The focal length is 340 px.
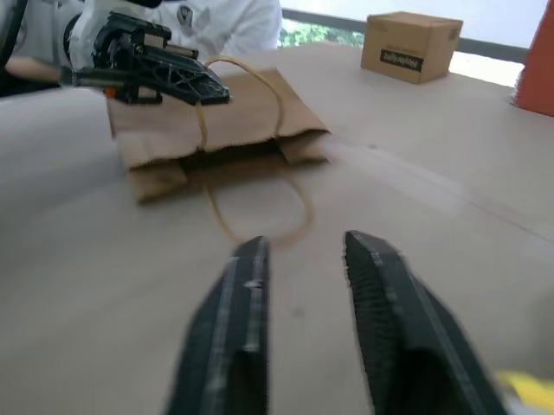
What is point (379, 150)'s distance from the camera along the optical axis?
0.39 meters

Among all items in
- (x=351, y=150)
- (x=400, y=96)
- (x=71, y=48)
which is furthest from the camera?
(x=400, y=96)

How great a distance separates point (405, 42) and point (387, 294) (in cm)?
61.9

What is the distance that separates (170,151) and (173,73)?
3.09 inches

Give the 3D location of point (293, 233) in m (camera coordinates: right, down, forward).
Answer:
(0.016, 0.020, 0.274)

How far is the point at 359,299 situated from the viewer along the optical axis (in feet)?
0.27

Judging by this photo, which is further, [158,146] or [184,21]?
[184,21]

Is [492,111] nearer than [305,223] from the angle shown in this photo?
No

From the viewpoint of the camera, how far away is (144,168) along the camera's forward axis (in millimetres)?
310

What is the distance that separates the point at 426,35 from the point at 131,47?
0.48 metres

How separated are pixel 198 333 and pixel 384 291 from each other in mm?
37

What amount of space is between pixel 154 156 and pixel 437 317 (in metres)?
0.28

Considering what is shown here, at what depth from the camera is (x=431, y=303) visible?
0.215 ft

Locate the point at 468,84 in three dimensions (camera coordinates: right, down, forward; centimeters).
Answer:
(33.9, -21.7, 58.4)

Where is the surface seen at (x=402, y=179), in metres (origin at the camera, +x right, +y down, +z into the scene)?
(0.128, -0.030, 0.340)

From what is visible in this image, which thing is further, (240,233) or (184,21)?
(184,21)

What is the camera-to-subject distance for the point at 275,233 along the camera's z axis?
0.901 ft

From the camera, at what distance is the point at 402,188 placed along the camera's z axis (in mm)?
326

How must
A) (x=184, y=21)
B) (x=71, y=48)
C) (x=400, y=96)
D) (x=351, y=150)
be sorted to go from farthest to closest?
1. (x=184, y=21)
2. (x=400, y=96)
3. (x=351, y=150)
4. (x=71, y=48)

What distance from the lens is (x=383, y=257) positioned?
0.08 metres

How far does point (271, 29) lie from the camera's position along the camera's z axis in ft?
3.07

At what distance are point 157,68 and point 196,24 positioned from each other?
753 mm

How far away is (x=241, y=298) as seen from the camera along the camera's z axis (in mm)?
69
